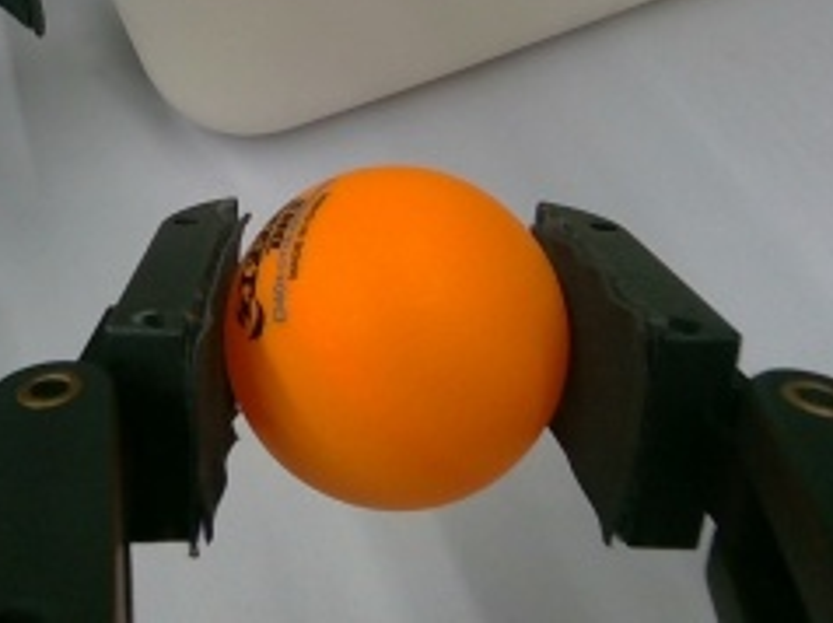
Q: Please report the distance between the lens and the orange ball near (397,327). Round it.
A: approximately 6 cm
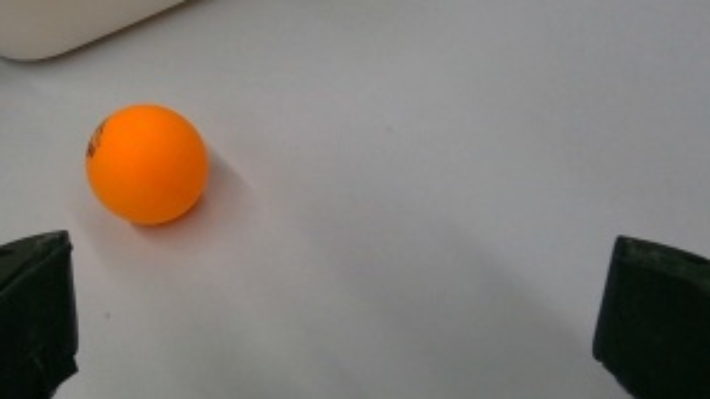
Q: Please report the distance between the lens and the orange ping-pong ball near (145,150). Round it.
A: approximately 17 cm
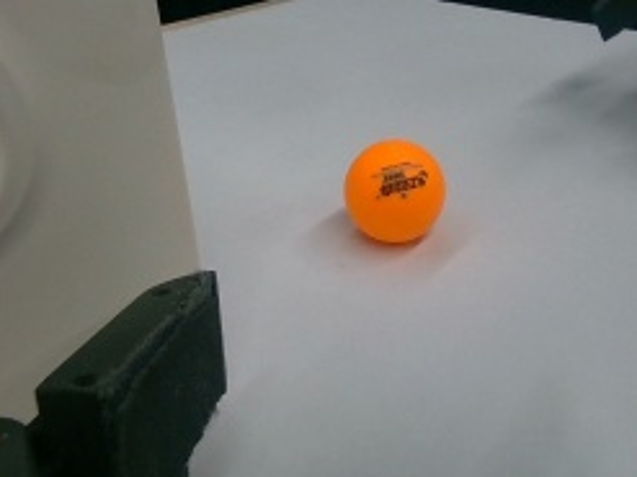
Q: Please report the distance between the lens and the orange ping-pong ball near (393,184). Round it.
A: approximately 21 cm
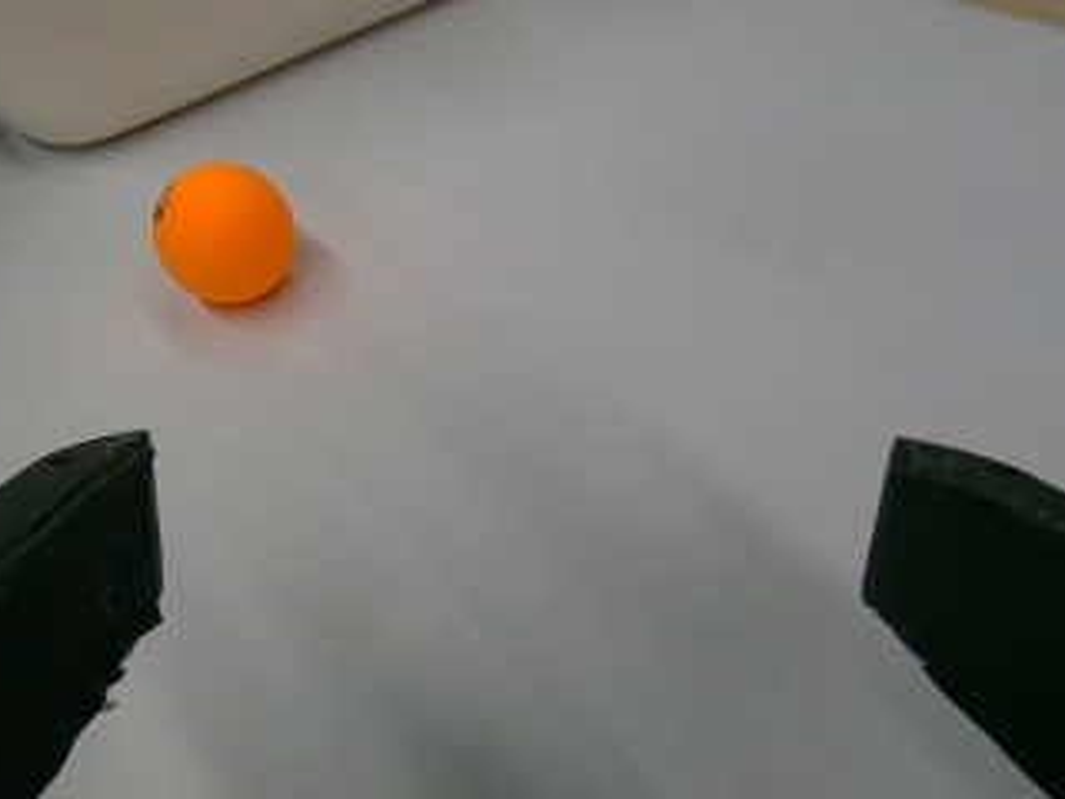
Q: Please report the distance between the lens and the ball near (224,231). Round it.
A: approximately 20 cm
